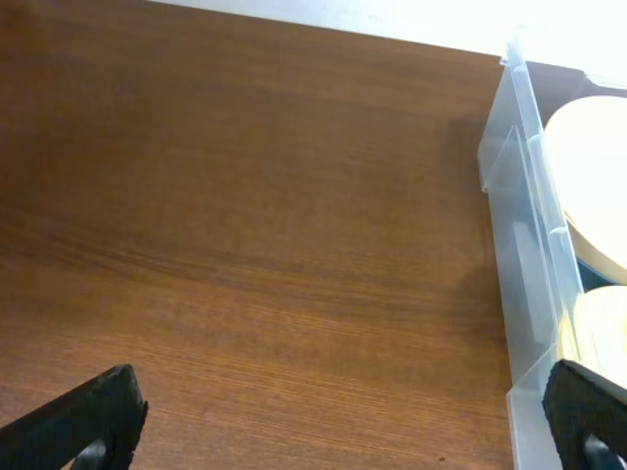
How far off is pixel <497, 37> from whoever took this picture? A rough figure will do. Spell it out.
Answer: Five hundred fifty-five millimetres.
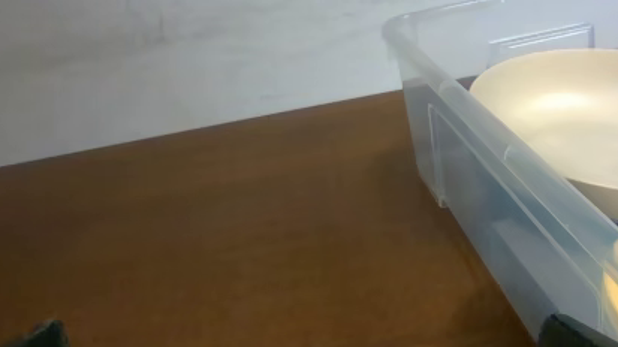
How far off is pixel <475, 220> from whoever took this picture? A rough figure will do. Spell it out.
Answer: Three hundred forty-two millimetres.
